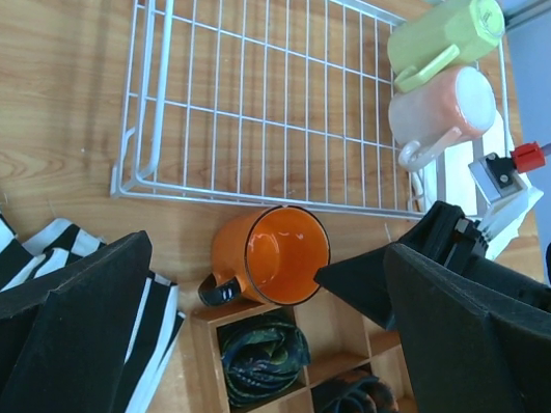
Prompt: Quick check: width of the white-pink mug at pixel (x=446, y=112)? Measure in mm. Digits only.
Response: 74

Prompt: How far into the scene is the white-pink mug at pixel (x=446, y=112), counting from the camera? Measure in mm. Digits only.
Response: 436

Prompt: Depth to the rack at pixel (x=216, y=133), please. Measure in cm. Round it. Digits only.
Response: 43

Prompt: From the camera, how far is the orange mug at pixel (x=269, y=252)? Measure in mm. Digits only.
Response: 411

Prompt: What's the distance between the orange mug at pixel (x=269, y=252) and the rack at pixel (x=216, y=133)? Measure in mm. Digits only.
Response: 136

